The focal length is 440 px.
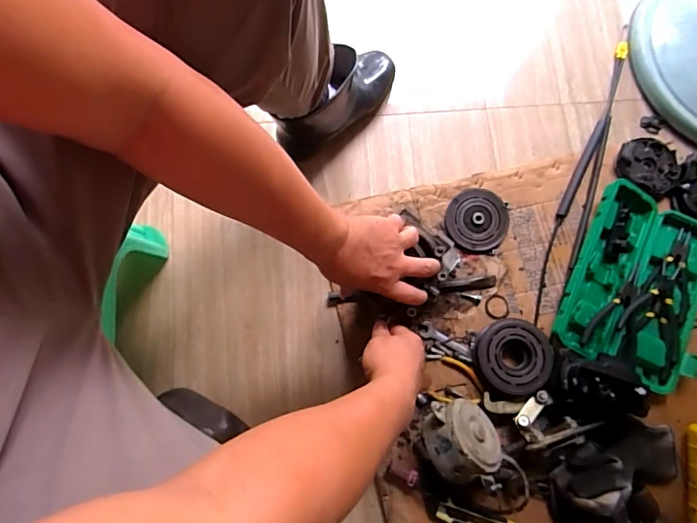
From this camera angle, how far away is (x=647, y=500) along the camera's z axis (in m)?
0.657

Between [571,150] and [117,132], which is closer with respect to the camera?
[117,132]

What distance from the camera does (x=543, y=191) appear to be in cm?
77.0

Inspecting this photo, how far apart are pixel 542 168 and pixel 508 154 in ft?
0.207

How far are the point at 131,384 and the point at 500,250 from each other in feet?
1.901

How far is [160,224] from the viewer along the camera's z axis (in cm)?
73.6

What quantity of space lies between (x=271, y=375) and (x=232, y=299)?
0.455 feet

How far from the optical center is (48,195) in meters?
0.367

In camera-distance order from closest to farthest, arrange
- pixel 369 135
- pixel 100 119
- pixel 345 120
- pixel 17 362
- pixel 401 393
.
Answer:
pixel 100 119
pixel 17 362
pixel 401 393
pixel 345 120
pixel 369 135

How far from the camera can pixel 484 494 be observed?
646mm

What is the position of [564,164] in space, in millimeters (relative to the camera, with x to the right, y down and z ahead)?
(380, -171, 784)

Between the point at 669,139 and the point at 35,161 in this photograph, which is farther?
the point at 669,139

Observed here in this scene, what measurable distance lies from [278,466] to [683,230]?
0.796 m

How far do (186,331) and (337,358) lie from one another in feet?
0.809

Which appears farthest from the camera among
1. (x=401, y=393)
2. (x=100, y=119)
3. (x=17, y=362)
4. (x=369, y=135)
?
(x=369, y=135)

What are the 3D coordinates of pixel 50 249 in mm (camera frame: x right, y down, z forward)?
(-247, -10, 369)

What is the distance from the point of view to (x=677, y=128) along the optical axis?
81.8 centimetres

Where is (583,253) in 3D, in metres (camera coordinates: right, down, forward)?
(0.378, -0.013, 0.715)

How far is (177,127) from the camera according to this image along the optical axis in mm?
291

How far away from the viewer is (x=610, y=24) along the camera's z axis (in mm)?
865

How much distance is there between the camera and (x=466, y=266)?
741mm

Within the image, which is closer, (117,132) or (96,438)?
(117,132)

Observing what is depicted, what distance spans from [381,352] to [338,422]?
0.149 m
